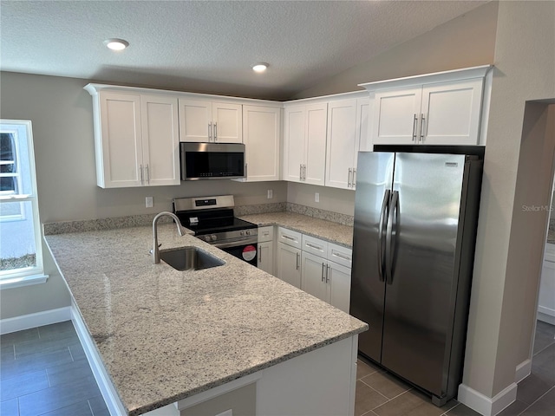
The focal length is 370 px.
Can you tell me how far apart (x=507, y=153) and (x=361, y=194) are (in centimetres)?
103

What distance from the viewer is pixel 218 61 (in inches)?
132

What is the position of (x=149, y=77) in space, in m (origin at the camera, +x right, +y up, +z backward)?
(-1.26, 1.28, -3.62)

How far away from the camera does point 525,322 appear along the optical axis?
2.75 m

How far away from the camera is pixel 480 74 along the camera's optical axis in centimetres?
240

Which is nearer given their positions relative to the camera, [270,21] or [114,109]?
[270,21]

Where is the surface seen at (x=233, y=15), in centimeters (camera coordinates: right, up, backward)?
(-31, 136, -260)

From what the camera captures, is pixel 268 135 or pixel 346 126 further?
pixel 268 135

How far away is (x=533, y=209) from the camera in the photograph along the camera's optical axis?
252 cm

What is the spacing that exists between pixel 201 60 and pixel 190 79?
516 mm

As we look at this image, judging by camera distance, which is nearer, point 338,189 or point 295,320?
point 295,320

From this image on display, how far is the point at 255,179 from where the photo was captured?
14.1 ft

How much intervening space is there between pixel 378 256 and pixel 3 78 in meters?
3.48

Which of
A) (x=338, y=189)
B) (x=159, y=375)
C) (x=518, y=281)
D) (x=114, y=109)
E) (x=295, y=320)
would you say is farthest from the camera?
(x=338, y=189)

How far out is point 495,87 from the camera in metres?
2.36

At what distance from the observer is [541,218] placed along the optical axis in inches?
104

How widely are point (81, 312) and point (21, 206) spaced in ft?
7.52

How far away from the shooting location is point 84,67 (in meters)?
3.22

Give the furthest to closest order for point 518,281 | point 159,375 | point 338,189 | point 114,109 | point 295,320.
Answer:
point 338,189 → point 114,109 → point 518,281 → point 295,320 → point 159,375

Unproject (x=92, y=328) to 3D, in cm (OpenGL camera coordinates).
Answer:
(-83, -54, -165)

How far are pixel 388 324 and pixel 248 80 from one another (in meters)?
2.79

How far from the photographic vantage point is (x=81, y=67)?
3.22 meters

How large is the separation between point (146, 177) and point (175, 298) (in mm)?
1943
